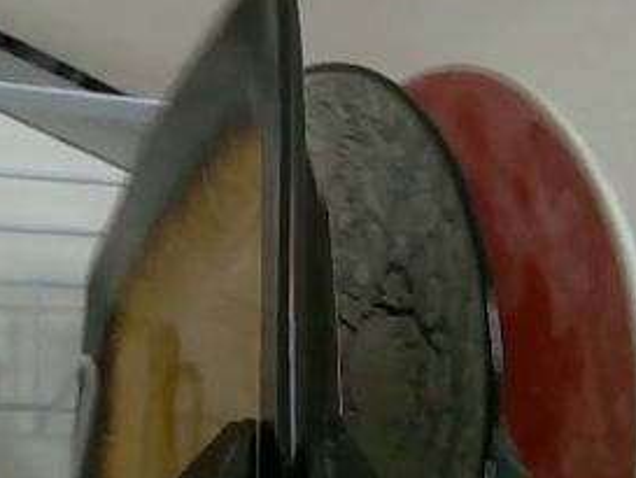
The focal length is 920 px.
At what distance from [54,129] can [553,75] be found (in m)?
0.248

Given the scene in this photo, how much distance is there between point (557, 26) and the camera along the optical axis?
40.2 cm

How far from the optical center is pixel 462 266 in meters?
0.204

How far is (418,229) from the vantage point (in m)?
0.224

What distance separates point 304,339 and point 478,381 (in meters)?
0.067

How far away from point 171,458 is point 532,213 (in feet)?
0.340

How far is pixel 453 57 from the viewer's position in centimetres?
42.8

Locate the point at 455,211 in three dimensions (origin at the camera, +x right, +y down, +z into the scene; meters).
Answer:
(0.031, -0.006, 0.210)

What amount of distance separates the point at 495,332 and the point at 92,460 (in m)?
0.153

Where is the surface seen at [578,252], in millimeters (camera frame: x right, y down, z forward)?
(58, 3, 205)

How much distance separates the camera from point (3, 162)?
0.452 metres

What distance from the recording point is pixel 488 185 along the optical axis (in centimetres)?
23.0

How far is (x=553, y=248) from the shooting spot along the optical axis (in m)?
0.209

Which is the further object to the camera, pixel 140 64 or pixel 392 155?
pixel 140 64

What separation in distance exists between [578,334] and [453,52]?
0.827 ft

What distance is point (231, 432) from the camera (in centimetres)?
13.4

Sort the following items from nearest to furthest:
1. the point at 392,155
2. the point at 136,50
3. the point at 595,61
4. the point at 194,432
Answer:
the point at 194,432, the point at 392,155, the point at 595,61, the point at 136,50

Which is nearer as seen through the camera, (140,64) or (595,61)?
(595,61)

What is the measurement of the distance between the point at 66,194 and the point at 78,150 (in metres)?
0.031

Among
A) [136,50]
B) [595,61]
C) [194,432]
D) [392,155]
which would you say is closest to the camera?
[194,432]

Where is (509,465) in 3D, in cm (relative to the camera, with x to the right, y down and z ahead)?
(4.0, 4.8, 19.1)

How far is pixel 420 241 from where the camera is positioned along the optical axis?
0.730ft

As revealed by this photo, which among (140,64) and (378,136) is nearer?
(378,136)
